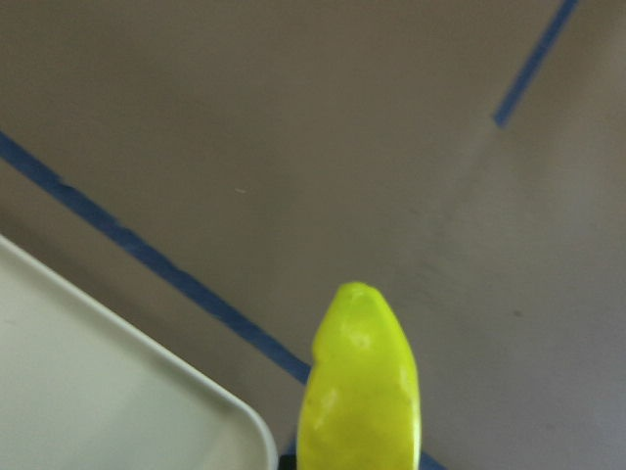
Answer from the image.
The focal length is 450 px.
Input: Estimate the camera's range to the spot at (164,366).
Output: About 21.5 centimeters.
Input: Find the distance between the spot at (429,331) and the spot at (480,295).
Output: About 4.1 centimeters.
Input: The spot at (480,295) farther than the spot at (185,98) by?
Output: About 4.4 centimeters.
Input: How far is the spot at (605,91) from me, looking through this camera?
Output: About 32.2 centimeters.
